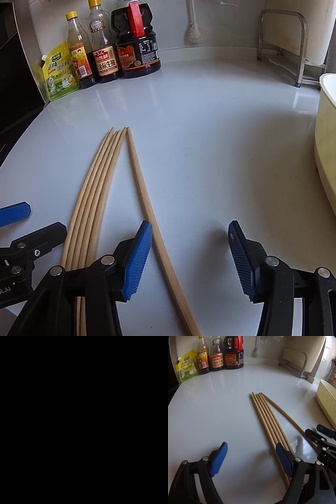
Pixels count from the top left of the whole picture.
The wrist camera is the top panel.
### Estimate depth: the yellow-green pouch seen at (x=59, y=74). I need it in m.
0.438 metres

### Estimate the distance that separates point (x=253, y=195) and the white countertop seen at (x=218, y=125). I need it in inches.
4.1 inches

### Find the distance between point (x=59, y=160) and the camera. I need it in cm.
22.7 centimetres

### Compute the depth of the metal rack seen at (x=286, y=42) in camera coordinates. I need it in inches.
10.3 inches

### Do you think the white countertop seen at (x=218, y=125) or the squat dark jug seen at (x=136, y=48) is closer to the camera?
The white countertop

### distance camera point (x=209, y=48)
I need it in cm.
42.0 centimetres

